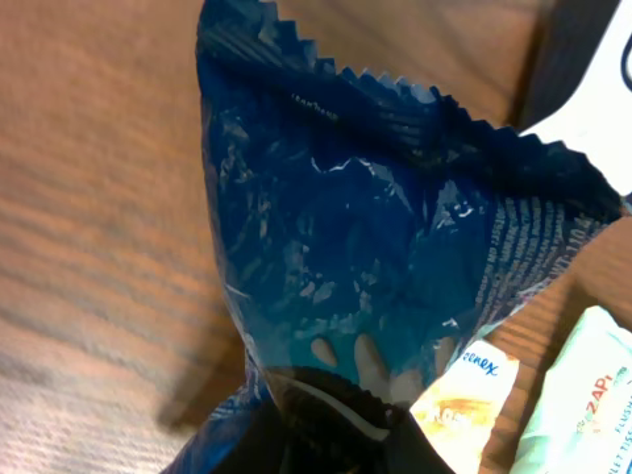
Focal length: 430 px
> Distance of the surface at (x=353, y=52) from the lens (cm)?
Approx. 22.3 centimeters.
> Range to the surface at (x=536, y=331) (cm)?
Approx. 24.8 centimeters.
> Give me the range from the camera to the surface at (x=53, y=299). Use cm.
Approx. 18.2 centimeters.
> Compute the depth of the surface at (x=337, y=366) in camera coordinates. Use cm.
Approx. 6.2 centimeters.
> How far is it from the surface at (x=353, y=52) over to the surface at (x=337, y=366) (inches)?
Approx. 7.8 inches.
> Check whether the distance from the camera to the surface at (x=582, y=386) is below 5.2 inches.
No.
